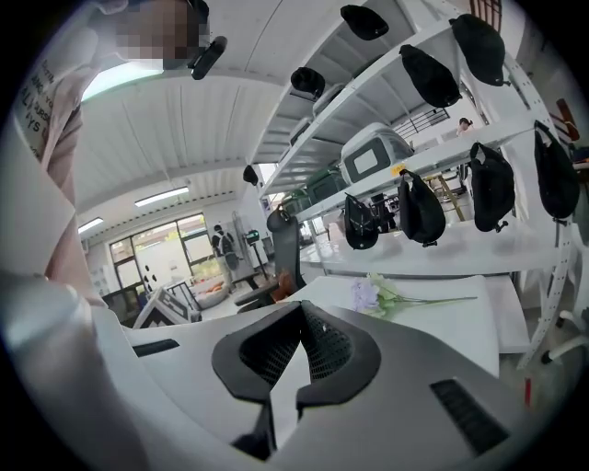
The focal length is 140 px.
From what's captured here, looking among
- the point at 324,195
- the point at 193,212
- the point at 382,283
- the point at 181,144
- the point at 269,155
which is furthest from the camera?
the point at 193,212

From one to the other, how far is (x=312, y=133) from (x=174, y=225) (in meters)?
4.74

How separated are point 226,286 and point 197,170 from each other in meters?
2.70

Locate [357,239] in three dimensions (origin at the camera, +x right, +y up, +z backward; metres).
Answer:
(0.265, -0.024, -0.616)

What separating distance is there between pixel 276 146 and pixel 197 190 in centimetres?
325.2

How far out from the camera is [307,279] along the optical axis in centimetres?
112.4

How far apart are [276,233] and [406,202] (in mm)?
949

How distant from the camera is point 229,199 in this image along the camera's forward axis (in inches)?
166.28

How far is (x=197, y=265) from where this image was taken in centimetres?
358.9

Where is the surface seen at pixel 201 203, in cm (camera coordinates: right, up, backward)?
(-307.6, 95.9, -375.5)

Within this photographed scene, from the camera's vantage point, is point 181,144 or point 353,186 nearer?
point 353,186

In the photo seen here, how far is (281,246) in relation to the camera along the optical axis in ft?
3.58

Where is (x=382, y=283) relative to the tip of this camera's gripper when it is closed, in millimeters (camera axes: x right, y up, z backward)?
(196, -61, -178)

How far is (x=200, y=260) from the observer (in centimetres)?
364.5

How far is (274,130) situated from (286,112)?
0.21 m

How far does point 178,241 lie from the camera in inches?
134.28

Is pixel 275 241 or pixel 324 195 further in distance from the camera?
pixel 275 241

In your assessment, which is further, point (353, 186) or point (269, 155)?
point (269, 155)

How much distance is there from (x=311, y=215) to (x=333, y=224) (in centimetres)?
237.3

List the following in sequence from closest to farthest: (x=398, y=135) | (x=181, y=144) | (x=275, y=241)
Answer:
(x=398, y=135) < (x=275, y=241) < (x=181, y=144)

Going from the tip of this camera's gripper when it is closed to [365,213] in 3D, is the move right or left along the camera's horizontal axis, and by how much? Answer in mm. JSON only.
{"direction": "right", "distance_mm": 286}

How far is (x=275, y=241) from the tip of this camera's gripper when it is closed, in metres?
1.11

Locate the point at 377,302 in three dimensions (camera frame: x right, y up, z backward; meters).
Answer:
(0.171, -0.150, -0.267)

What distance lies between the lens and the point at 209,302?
2593 millimetres

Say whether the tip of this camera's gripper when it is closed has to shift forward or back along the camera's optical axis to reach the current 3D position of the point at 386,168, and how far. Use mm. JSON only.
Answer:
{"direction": "forward", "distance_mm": 350}

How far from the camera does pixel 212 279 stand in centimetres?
340.9

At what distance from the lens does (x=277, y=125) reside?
1038 mm
